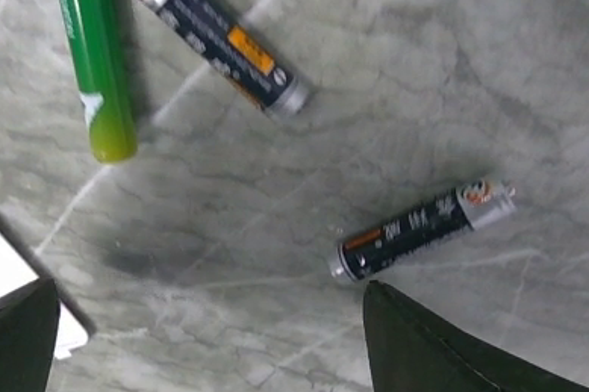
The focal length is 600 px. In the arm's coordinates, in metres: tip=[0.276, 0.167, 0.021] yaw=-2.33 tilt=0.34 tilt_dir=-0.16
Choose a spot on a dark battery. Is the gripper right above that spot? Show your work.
Dark battery: pixel (482, 202)
Spot straight below the gripper: (217, 269)
Error right in the picture ≈ 0.059 m
Error up in the picture ≈ 0.031 m
Picture right, in the arm's axes = (cos(yaw), sin(yaw)) = (cos(-2.33), sin(-2.33)) = (-0.688, -0.725)
Picture up, in the arm's axes = (-sin(yaw), cos(yaw)) = (0.725, -0.688)
Move = error right × picture right + error up × picture up = 0.059 × (-0.688, -0.725) + 0.031 × (0.725, -0.688) = (-0.018, -0.064) m
Goal = tip + move = (0.276, 0.167) + (-0.018, -0.064) = (0.258, 0.103) m
Distance to move = √((-0.018)² + (-0.064)²) = 0.066 m
Lined up (within 0.02 m)? 0.066 ≥ 0.02, so no
